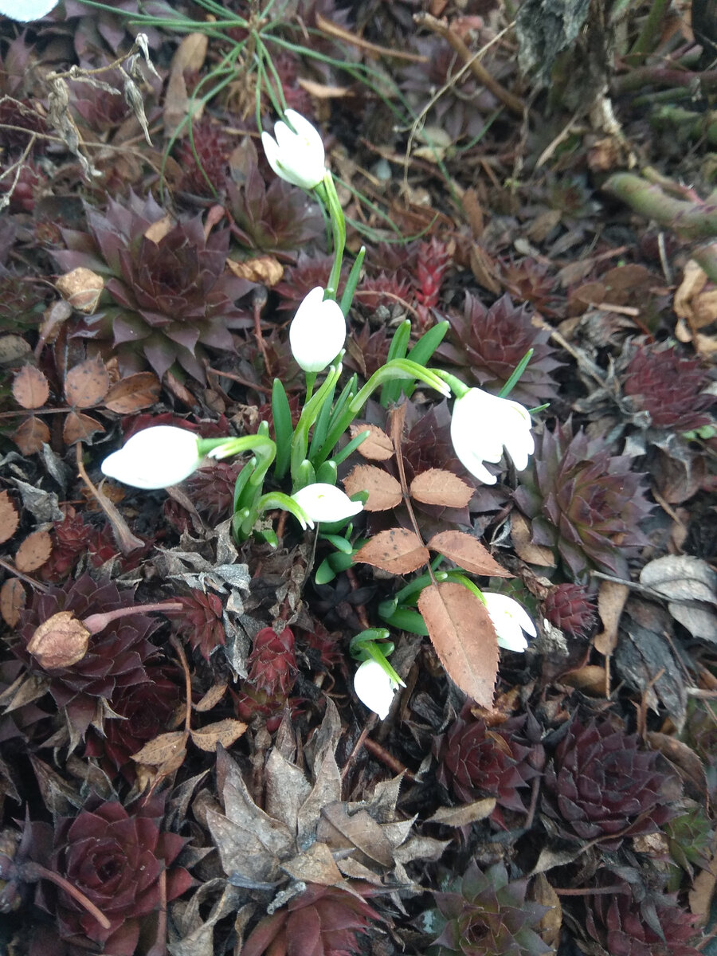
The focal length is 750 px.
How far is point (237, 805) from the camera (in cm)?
21.1
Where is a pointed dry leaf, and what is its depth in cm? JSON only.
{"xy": [462, 637], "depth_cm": 18.8}
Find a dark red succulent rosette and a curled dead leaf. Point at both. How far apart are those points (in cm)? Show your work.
Dark red succulent rosette: pixel (102, 648), depth ≈ 21.7 cm
Curled dead leaf: pixel (59, 641), depth ≈ 20.3 cm
Offset across the image ≈ 0.9 cm
Depth offset = 21.7 - 20.3 = 1.4 cm
Distance = √(offset across the image² + depth offset²) = √(0.9² + 1.4²) = 1.7 cm
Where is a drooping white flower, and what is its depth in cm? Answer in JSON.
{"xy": [154, 458], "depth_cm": 17.1}
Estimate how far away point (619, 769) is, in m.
0.245
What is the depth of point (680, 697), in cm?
26.5
